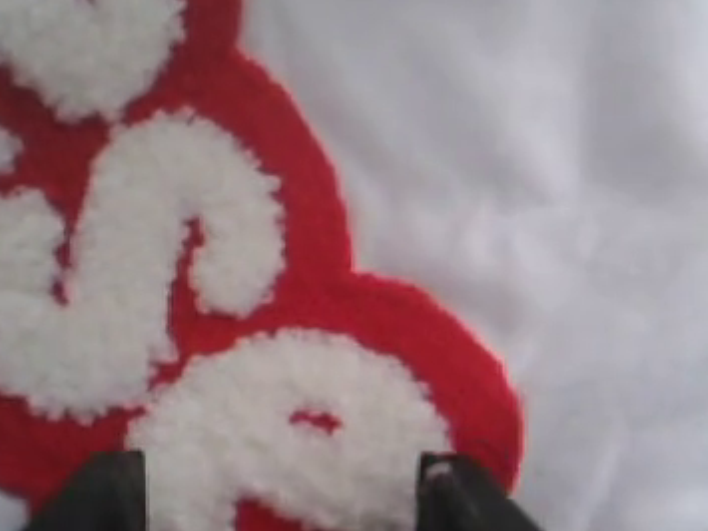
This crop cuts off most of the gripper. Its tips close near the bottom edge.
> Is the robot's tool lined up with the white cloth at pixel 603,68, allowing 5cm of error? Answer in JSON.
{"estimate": false}
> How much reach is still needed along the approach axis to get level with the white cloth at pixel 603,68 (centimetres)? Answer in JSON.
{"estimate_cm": 5.8}
